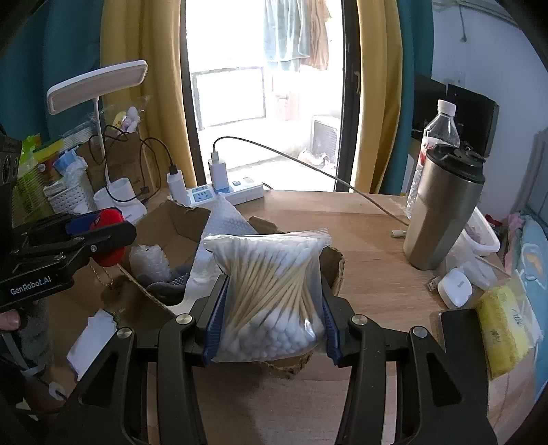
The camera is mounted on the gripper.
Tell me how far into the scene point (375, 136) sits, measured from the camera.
748 millimeters
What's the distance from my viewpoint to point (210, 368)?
172 millimeters
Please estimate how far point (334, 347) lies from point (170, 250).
290 millimeters
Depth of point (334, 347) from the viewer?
70 millimeters
